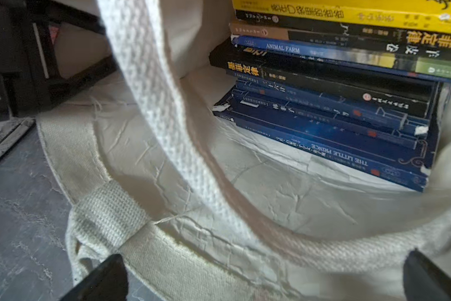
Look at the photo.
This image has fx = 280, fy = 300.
To look directly at the books, should a person facing the camera head-on turn right or left? Answer: Left
To drag the books toward the centre of the photo, which way should it be pulled, left or right? Answer: Left
